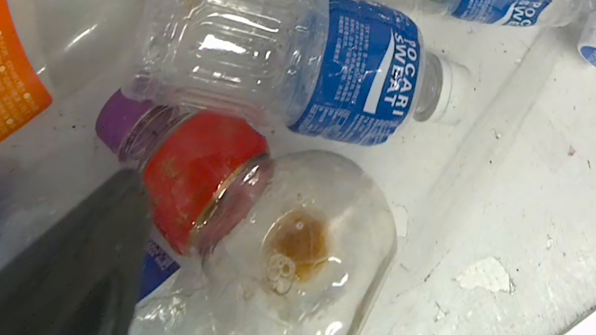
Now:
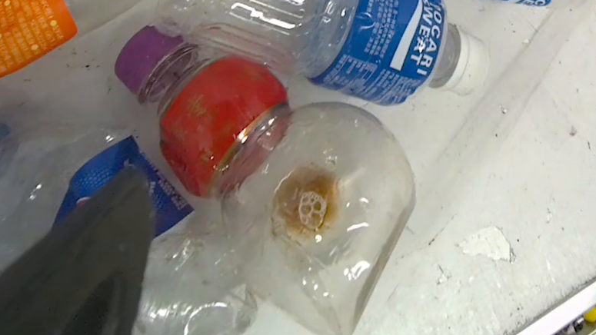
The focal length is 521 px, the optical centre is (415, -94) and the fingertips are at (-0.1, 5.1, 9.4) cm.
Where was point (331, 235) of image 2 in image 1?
[312, 289]
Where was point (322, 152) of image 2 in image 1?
[296, 206]
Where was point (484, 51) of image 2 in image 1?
[469, 79]
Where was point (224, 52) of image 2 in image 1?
[197, 109]
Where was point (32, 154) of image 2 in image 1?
[16, 226]
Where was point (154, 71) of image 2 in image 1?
[132, 130]
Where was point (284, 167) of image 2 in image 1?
[260, 224]
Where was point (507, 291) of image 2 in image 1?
[508, 323]
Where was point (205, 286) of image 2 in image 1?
out of view
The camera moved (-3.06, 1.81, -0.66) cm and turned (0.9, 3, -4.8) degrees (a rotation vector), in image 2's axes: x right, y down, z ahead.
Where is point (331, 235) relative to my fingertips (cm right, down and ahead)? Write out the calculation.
Same point in image 1: (312, 289)
Lens distortion: small
With the camera's turn undone = (312, 289) rotated by (-0.9, -3, 4.8) degrees = (249, 296)
Disparity in x = 249 - 331 = -82 px
Pixels from centre = 249 - 415 = -166 px
Depth = (focal length × move right - pixels from centre × move ahead) / disparity = (521 × (-3.06) - (-166) × (-0.66)) / (-82) = (-1594.26 - 109.56) / (-82) = -1703.82 / (-82) = 20.8 cm
Right of the camera ≈ -3.3 cm
Down from the camera ≈ 12.4 cm
From the fingertips = (right, down, depth) - fingertips = (-3.3, 12.4, 20.8) - (-0.1, 5.1, 9.4) = (-3.2, 7.3, 11.4) cm
Would closing now pinch that exact spot? no
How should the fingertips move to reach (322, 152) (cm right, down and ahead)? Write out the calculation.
Same point in image 1: (296, 206)
Lens distortion: small
With the camera's turn undone = (296, 206) rotated by (-0.9, -3, 4.8) degrees = (240, 209)
Disparity in x = 240 - 322 = -82 px
Pixels from centre = 240 - 415 = -175 px
Depth = (focal length × move right - pixels from centre × move ahead) / disparity = (521 × (-3.06) - (-175) × (-0.66)) / (-82) = (-1594.26 - 115.5) / (-82) = -1709.76 / (-82) = 20.9 cm
Right of the camera ≈ -3.8 cm
Down from the camera ≈ 9.3 cm
From the fingertips = (right, down, depth) - fingertips = (-3.8, 9.3, 20.9) - (-0.1, 5.1, 9.4) = (-3.7, 4.2, 11.5) cm
Would closing now pinch that exact spot? no
